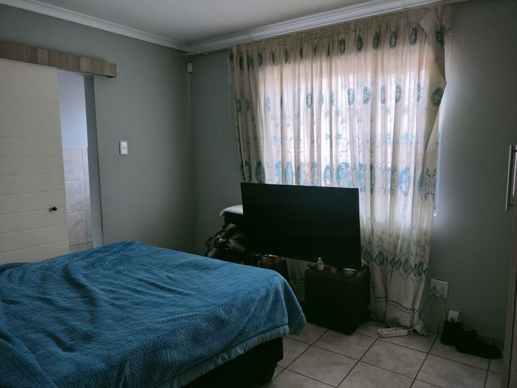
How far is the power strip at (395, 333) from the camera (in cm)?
300.5
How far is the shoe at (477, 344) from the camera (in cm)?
274.0
